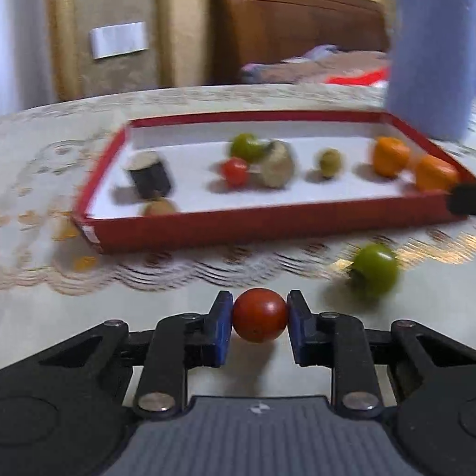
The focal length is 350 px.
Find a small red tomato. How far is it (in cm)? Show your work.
Pixel: (258, 312)
Endpoints: (259, 288), (259, 342)
Size in the image = 342 - 288 = 54 px
Real size ~ 2.2 cm
Depth = focal length * real size / size in the image = 350 * 2.2 / 54 = 14.3 cm
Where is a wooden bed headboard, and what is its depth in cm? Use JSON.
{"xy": [266, 19], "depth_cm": 125.8}
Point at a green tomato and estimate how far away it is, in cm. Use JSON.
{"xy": [374, 268], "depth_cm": 18.5}
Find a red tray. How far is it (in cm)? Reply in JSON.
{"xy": [214, 214], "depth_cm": 21.6}
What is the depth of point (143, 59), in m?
0.96
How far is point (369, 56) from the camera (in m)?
1.69
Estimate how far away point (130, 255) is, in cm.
22.6
